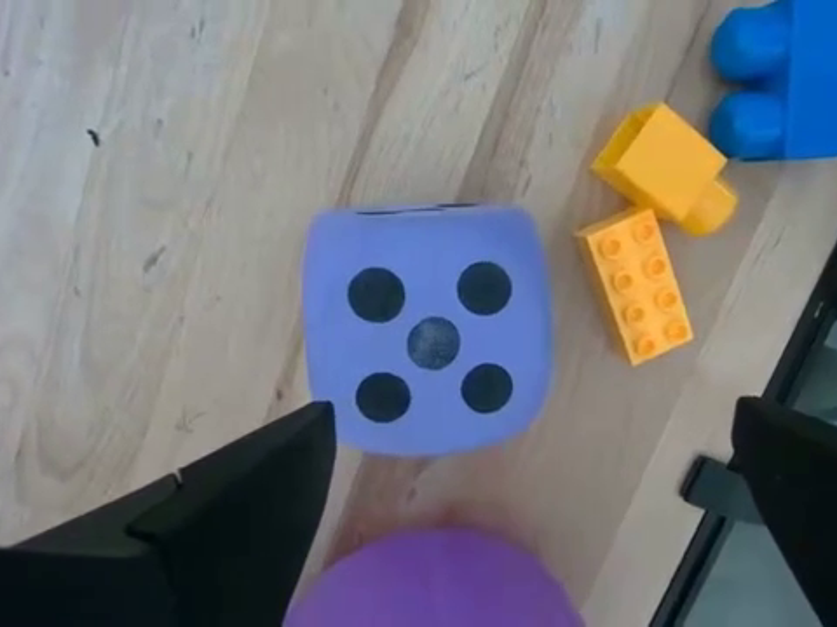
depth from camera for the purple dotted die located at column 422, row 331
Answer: About 6.9 in.
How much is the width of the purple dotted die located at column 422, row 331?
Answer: Somewhere near 3.0 in.
